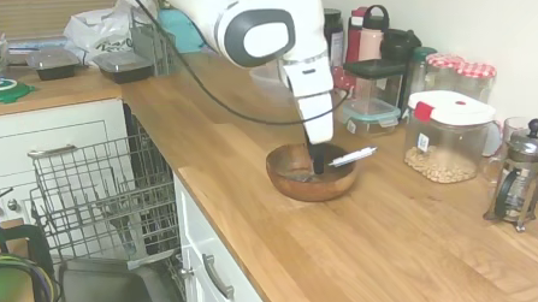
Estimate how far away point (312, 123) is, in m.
0.735
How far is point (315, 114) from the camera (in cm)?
73.0
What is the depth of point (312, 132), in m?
0.742
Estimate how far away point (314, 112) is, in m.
0.728
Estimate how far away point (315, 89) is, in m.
0.718
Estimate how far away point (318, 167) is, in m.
0.843
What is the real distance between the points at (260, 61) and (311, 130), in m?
0.133
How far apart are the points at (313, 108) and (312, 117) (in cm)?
1.3
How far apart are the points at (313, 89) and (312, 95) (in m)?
0.015
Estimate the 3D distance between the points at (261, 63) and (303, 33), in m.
0.082
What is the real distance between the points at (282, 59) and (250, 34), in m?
0.097
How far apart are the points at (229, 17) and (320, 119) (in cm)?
20.6
